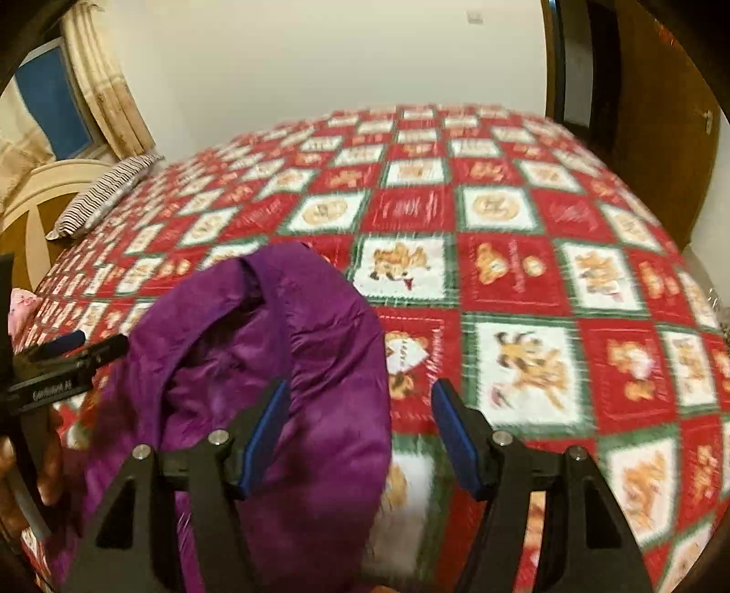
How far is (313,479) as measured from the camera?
12.4 centimetres

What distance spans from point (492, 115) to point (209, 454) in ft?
2.694

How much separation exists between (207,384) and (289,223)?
23.1 centimetres

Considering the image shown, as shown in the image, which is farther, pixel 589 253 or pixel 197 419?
pixel 589 253

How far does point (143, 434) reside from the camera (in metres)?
0.138

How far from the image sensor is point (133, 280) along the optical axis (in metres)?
0.345

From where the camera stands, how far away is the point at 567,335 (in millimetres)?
168

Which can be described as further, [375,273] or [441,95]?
[441,95]

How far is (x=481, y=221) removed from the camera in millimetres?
263

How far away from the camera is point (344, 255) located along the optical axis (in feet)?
0.875

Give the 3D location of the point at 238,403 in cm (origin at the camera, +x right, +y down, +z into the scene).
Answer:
(-6.9, 5.4, 15.0)

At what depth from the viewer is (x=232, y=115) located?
4.422 feet

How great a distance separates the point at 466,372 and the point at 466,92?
67.56 inches

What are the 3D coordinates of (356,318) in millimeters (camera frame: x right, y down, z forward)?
(1, 4, 174)

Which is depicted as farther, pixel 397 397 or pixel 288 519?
pixel 397 397

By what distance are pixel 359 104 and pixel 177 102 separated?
1237 millimetres

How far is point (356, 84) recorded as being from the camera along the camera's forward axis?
3.941 feet
